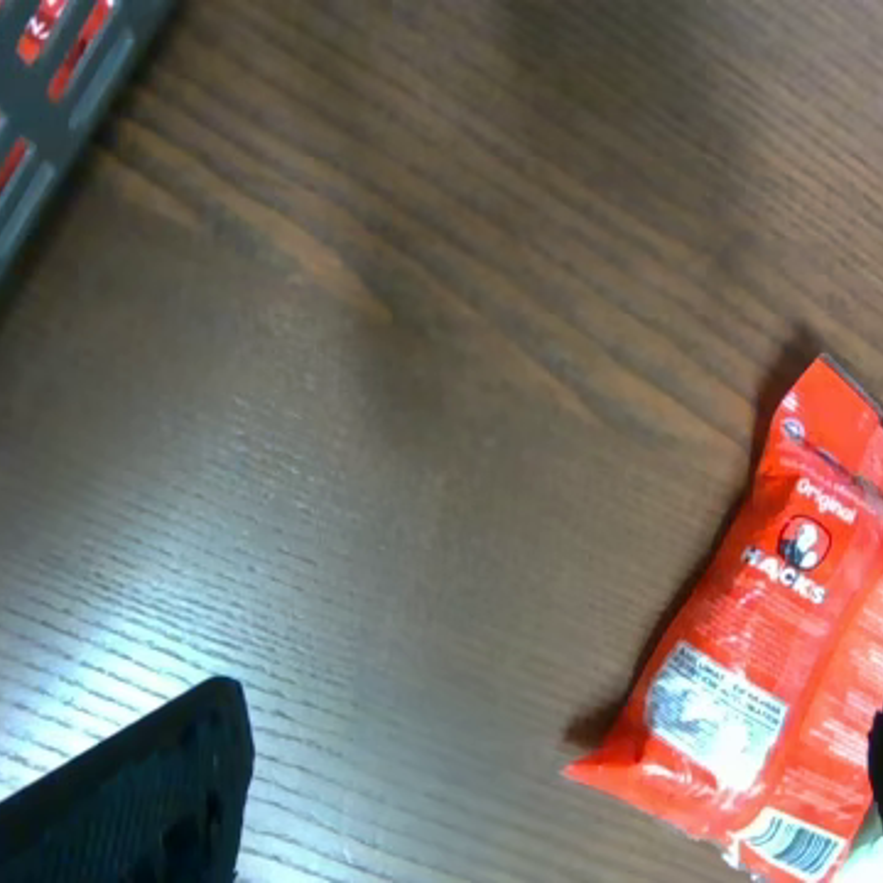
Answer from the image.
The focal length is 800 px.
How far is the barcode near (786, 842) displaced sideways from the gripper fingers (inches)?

Right 3.1 in.

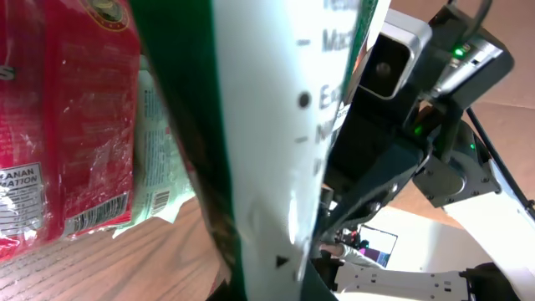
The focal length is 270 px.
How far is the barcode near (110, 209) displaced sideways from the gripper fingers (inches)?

Left 3.7 in.

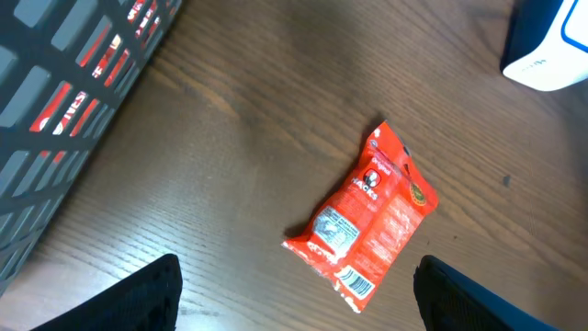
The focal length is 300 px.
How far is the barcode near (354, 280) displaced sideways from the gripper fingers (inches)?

Right 2.3 in.

